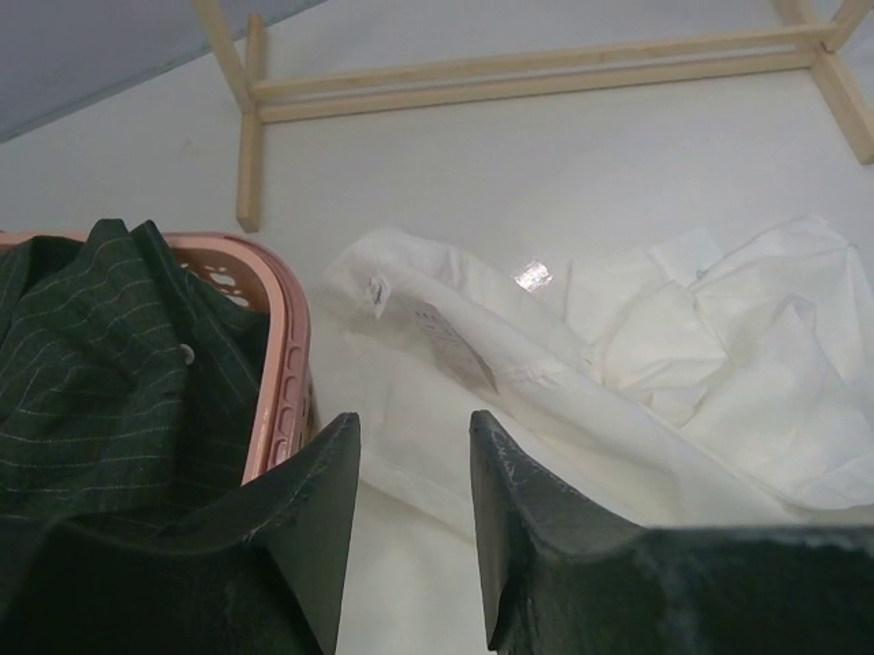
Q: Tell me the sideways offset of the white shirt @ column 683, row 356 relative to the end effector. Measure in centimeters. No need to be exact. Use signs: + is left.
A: -18
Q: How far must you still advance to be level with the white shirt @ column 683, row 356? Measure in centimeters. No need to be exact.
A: 16
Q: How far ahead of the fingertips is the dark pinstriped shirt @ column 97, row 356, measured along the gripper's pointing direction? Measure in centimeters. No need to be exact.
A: 8
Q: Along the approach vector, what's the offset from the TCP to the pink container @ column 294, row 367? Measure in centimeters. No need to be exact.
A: 8
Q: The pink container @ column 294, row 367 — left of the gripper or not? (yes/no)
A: Yes
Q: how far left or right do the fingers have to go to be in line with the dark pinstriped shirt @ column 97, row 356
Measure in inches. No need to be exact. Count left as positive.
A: 6
